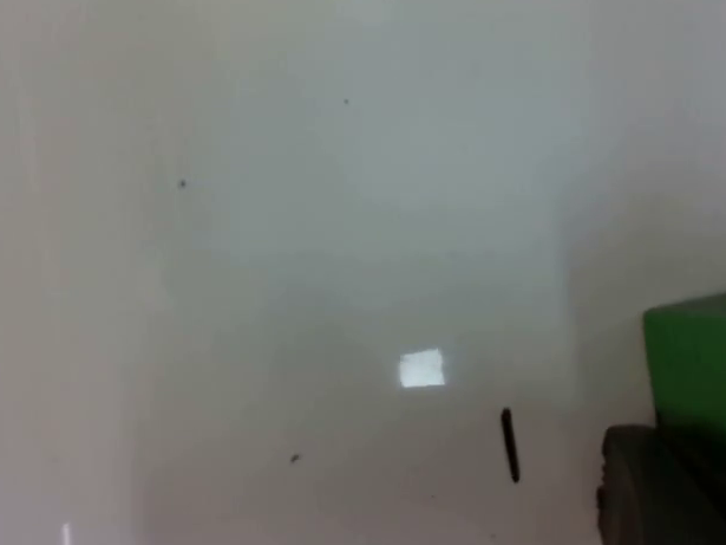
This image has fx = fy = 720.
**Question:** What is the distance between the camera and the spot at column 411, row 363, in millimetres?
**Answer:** roughly 116 mm

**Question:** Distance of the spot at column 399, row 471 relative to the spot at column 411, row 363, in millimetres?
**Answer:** roughly 17 mm

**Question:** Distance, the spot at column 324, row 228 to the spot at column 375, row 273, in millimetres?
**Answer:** roughly 11 mm

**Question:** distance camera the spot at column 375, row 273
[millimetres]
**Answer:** roughly 115 mm

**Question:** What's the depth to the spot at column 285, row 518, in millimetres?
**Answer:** roughly 110 mm

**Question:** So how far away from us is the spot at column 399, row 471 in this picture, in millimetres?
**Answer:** roughly 115 mm

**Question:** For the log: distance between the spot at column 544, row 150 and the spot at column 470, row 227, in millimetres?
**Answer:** roughly 19 mm

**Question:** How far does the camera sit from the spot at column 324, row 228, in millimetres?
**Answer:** roughly 112 mm

